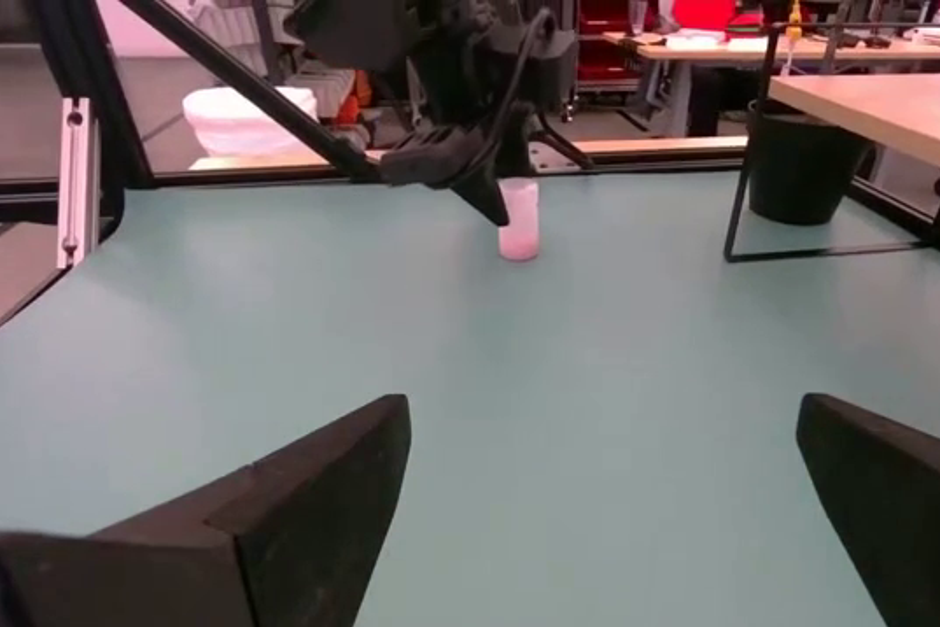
[request] If the hand keeps moving straight where it points, how far until the fingertips are level with the vial seen at (515, 223)? Answer in a sentence.
[reply] Only counting the approach direction, the vial seen at (515, 223) is forward of the fingertip plane by 35.3 centimetres.
[request] Need to know: does aligning with the vial seen at (515, 223) require a leftward move of the jaws?
[reply] yep
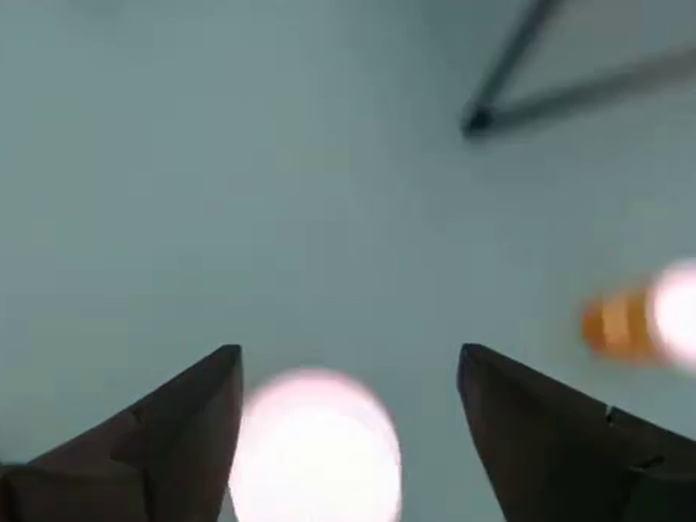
[request] If the hand keeps moving straight where it points, how far until the fingertips are level with the orange-topped vial seen at (670, 319)? Answer in a sentence.
[reply] Only counting the approach direction, the orange-topped vial seen at (670, 319) is forward of the fingertip plane by 10.7 centimetres.
[request] Need to know: does aligning with the orange-topped vial seen at (670, 319) require a leftward move of the jaws?
[reply] nope
